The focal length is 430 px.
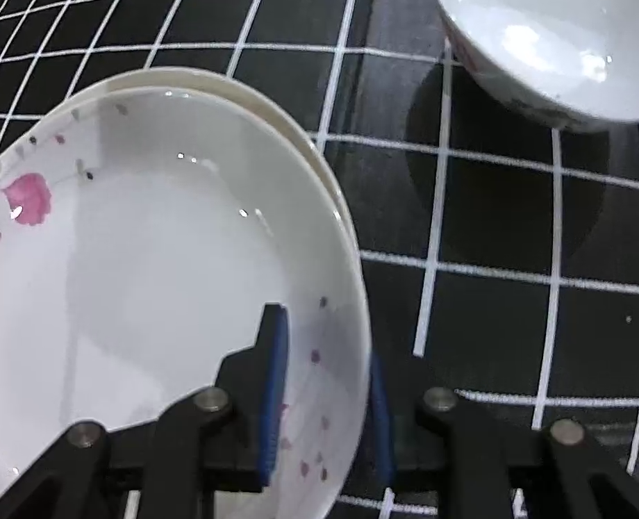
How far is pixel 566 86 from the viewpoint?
13.4cm

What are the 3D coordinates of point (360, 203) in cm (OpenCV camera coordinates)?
(1.4, -1.9, 14.5)

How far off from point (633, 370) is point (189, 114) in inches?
7.47

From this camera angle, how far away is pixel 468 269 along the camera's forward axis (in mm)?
136

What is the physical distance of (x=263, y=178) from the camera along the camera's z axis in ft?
0.476

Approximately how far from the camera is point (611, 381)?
0.120 meters

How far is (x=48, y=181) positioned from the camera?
0.165m

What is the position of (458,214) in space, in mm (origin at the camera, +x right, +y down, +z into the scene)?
(48, -15, 140)

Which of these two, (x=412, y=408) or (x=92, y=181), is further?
(x=92, y=181)

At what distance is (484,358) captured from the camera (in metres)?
0.129

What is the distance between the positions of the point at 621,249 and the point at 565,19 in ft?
0.318

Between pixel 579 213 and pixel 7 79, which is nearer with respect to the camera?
pixel 579 213

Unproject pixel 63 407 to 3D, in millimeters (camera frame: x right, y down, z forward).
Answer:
(-105, 64, 145)

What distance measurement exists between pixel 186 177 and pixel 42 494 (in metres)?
0.130

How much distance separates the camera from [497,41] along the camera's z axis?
139 millimetres

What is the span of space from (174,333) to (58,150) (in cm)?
9.8

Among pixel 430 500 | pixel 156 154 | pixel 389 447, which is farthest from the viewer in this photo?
pixel 156 154

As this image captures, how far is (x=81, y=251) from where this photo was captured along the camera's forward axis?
0.165 meters

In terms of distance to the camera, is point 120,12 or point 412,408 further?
point 120,12

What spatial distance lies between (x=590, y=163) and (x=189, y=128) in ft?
0.509

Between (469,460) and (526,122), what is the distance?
128 millimetres

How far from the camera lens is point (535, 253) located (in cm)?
13.3

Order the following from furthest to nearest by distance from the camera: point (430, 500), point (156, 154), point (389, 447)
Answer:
point (156, 154) > point (430, 500) > point (389, 447)
